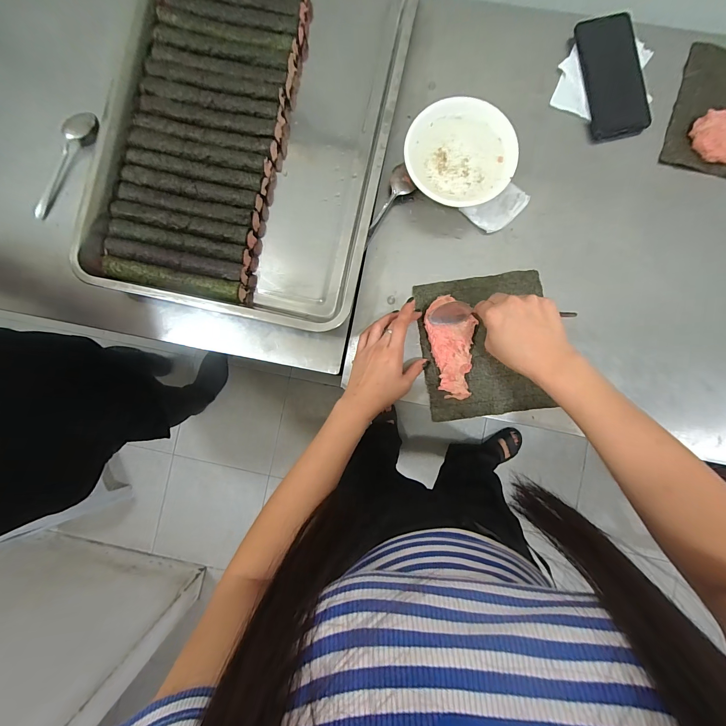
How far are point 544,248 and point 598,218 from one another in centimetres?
8.6

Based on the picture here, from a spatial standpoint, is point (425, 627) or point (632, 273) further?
point (632, 273)

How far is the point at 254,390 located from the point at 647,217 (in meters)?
1.161

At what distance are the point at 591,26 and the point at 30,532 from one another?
1.914 metres

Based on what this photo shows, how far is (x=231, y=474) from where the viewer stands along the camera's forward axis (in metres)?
1.223

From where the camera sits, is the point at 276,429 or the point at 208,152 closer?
the point at 208,152

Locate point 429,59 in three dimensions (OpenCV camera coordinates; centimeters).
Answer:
(9.8, -44.6, 46.3)

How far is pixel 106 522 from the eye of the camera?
1.196 meters

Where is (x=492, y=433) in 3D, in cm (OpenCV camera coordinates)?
(49.0, 26.7, 119.7)

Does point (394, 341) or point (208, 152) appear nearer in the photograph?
point (394, 341)

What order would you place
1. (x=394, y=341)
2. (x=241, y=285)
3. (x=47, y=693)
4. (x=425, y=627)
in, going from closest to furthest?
1. (x=425, y=627)
2. (x=394, y=341)
3. (x=241, y=285)
4. (x=47, y=693)

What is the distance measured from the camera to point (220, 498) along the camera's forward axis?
1.220m

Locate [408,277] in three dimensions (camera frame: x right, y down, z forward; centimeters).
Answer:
(6.6, -12.2, 45.1)

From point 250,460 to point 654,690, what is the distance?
48.98 inches

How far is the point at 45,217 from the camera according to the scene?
0.457 meters

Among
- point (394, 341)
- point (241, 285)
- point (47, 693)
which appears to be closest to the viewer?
point (394, 341)

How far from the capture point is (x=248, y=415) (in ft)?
3.958

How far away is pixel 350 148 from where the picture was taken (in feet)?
1.526

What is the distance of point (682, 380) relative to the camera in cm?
43.7

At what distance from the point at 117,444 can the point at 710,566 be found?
86.6 cm

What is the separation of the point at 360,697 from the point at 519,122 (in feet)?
2.041

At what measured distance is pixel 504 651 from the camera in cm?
14.4

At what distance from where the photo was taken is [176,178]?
0.442 m
